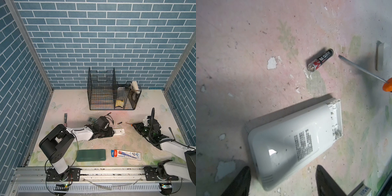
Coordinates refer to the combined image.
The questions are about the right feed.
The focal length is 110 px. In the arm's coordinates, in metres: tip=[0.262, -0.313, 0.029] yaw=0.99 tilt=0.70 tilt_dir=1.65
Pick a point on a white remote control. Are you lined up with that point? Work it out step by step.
White remote control: pixel (290, 135)
Going straight down, the gripper lands at: (279, 169)
Error right in the picture ~ 0.012 m
Error up in the picture ~ 0.025 m
Picture right, in the arm's axes = (cos(yaw), sin(yaw)) = (cos(0.99), sin(0.99)) = (0.549, 0.836)
Picture up, in the arm's axes = (-sin(yaw), cos(yaw)) = (-0.836, 0.549)
Move = error right * picture right + error up * picture up = 0.012 * (0.549, 0.836) + 0.025 * (-0.836, 0.549) = (-0.014, 0.024) m
New position = tip + move = (0.262, -0.313) + (-0.014, 0.024) = (0.248, -0.289) m
Length of the move = sqrt((-0.014)**2 + 0.024**2) = 0.028 m
Lined up (within 0.02 m)? 0.028 >= 0.02, so no
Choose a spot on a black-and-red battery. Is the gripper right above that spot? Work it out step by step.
Black-and-red battery: pixel (320, 59)
Going straight down, the gripper lands at: (279, 169)
Error right in the picture ~ 0.061 m
Error up in the picture ~ 0.101 m
Picture right, in the arm's axes = (cos(yaw), sin(yaw)) = (cos(0.99), sin(0.99)) = (0.549, 0.836)
Picture up, in the arm's axes = (-sin(yaw), cos(yaw)) = (-0.836, 0.549)
Move = error right * picture right + error up * picture up = 0.061 * (0.549, 0.836) + 0.101 * (-0.836, 0.549) = (-0.051, 0.106) m
New position = tip + move = (0.262, -0.313) + (-0.051, 0.106) = (0.211, -0.207) m
Length of the move = sqrt((-0.051)**2 + 0.106**2) = 0.118 m
Lined up (within 0.02 m)? 0.118 >= 0.02, so no
